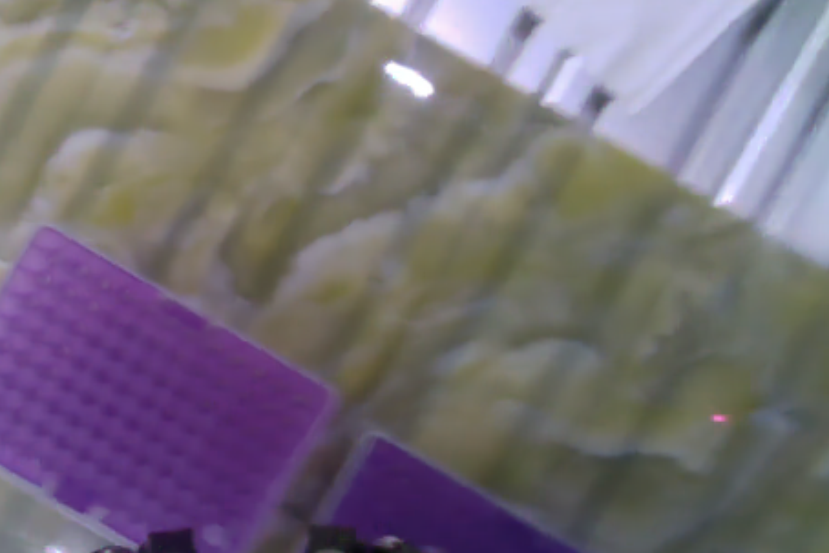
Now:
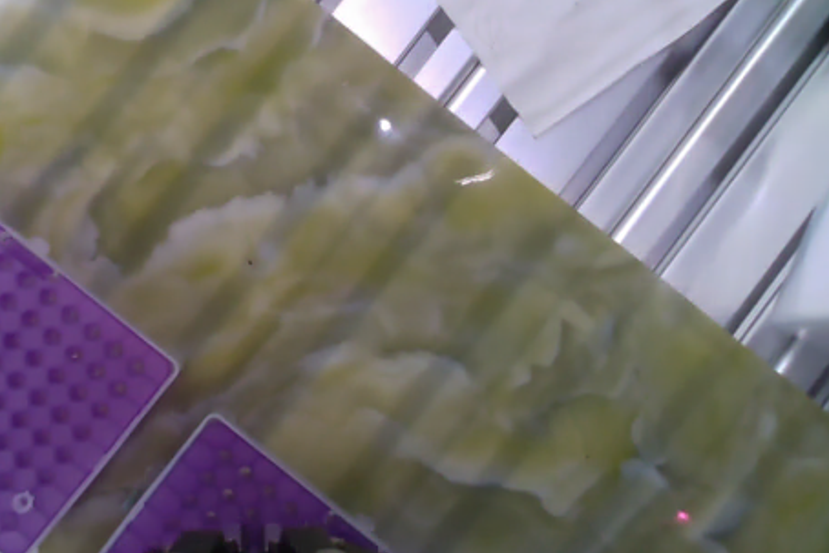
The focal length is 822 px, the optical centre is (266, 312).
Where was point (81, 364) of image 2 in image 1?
[245, 403]
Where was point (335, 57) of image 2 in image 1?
[431, 72]
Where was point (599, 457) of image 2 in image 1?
[730, 413]
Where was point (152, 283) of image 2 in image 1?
[285, 312]
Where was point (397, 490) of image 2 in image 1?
[541, 469]
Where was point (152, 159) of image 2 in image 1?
[268, 196]
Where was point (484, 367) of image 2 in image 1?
[609, 345]
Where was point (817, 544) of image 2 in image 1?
out of view
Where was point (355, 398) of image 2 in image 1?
[490, 391]
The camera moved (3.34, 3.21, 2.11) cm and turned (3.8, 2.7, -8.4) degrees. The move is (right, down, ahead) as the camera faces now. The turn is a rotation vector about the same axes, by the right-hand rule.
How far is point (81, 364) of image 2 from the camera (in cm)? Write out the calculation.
Same point in image 1: (245, 403)
Lens distortion: small
Without the rotation = (245, 403) rotated by (-3.8, -2.7, 8.4) degrees = (189, 452)
Shift in x = 189 - 81 = 108 px
Pixels from centre = 189 - 266 = -77 px
Depth = (focal length * move right - pixels from centre * move ahead) / shift = (822 * 3.34 - (-77) * 2.11) / 108 = (2745.48 - (-162.47)) / 108 = 2907.95 / 108 = 26.9 cm
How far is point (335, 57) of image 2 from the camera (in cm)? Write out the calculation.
Same point in image 1: (431, 72)
Lens distortion: small
Without the rotation = (431, 72) rotated by (-3.8, -2.7, 8.4) degrees = (417, 155)
Shift in y = 155 - 57 = 98 px
Pixels from centre = 155 - 312 = -157 px
Depth = (focal length * move down - pixels from centre * move ahead) / shift = (822 * 3.21 - (-157) * 2.11) / 98 = (2638.62 - (-331.27)) / 98 = 2969.89 / 98 = 30.3 cm
